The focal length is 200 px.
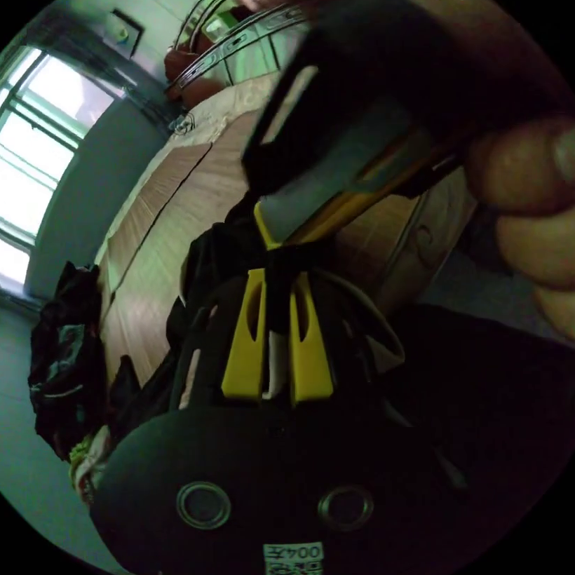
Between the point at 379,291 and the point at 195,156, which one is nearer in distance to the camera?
the point at 379,291

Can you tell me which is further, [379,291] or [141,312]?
[141,312]

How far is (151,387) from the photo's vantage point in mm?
417

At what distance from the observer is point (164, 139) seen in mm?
1810

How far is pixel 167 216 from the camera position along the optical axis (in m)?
0.726

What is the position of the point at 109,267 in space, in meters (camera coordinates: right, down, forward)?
(-1.165, -0.115, 0.963)

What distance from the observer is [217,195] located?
58.9 cm

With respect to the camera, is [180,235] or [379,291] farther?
[180,235]

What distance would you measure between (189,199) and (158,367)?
620 millimetres

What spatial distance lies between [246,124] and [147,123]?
2.209 metres

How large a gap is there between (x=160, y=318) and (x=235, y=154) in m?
0.648

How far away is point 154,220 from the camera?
78.4 centimetres

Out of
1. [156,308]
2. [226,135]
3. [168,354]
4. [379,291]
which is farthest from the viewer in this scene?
[226,135]

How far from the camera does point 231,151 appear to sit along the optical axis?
2.174ft

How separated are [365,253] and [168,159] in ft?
4.971

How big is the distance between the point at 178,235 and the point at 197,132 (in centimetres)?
95.5

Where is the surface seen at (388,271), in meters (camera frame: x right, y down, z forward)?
(0.172, -0.025, 0.311)

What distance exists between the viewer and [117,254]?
0.940 meters

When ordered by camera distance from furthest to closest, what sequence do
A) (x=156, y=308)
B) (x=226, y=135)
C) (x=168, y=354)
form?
(x=226, y=135) > (x=156, y=308) > (x=168, y=354)

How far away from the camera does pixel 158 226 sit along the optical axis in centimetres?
73.9

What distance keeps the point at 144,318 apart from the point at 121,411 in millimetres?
369

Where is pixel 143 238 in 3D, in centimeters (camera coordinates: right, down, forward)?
(-69.9, -23.0, 78.5)

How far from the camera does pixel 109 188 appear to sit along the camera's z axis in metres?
1.612
